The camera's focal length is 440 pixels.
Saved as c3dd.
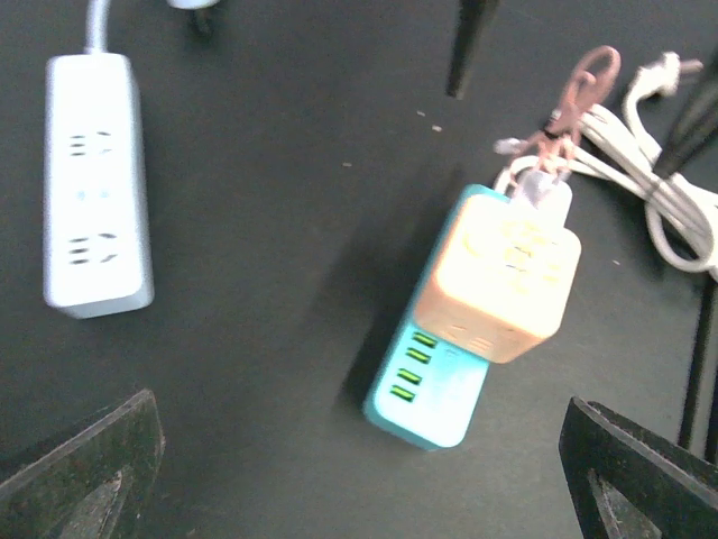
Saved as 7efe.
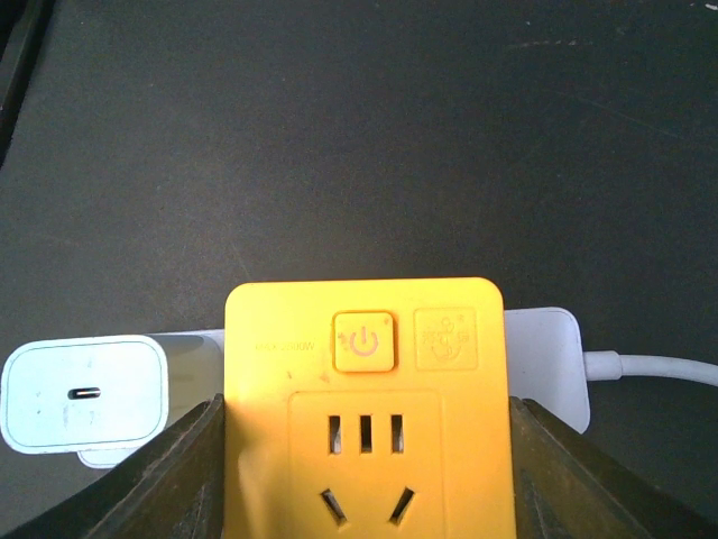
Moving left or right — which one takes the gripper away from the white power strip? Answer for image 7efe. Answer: left
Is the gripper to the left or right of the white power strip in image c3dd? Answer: right
